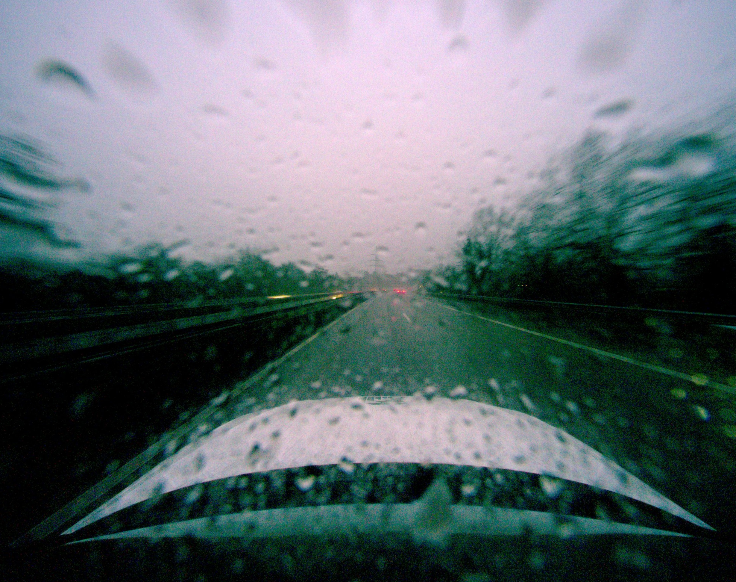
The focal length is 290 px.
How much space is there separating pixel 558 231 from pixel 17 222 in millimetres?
33753

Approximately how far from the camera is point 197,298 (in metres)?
31.9

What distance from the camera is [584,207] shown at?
1927 centimetres

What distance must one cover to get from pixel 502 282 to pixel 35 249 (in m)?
40.3

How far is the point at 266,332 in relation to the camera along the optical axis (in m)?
10.3

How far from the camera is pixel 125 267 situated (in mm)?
27628

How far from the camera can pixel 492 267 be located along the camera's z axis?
37040mm

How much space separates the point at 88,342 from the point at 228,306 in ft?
10.1

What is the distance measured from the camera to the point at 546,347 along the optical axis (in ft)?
23.3

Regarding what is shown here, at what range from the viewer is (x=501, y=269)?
35310 mm

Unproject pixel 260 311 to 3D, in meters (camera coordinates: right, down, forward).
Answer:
(-3.39, 0.65, 9.31)

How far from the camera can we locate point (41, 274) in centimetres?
1838

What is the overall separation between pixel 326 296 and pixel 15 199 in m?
16.0

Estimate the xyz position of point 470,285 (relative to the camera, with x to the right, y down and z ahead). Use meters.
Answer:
(14.23, -0.79, 39.65)

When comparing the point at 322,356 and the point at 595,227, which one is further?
the point at 595,227

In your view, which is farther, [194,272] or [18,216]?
[194,272]

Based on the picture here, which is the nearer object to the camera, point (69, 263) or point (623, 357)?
point (623, 357)

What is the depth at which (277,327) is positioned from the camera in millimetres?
10618

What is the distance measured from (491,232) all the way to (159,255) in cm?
3702

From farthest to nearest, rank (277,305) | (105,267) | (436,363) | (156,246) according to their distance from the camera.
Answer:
(156,246)
(105,267)
(277,305)
(436,363)

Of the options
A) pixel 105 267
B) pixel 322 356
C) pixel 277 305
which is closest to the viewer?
pixel 322 356

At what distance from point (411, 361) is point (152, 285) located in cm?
3016

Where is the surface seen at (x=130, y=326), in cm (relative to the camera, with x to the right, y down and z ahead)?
(-345, 51, 436)
